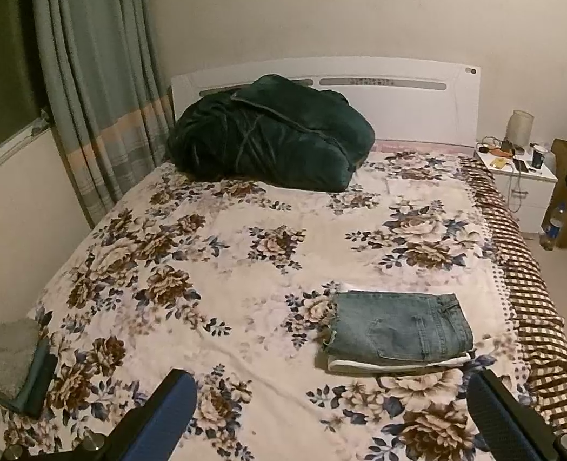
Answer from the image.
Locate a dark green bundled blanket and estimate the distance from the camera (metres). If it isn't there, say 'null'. x=268, y=140, 1.41m
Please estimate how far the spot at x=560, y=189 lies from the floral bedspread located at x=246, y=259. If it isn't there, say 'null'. 1.83m
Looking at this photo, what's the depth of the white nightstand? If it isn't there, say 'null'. 1.45m
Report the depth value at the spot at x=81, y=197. 1.51m
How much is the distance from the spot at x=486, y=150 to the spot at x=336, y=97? 0.92m
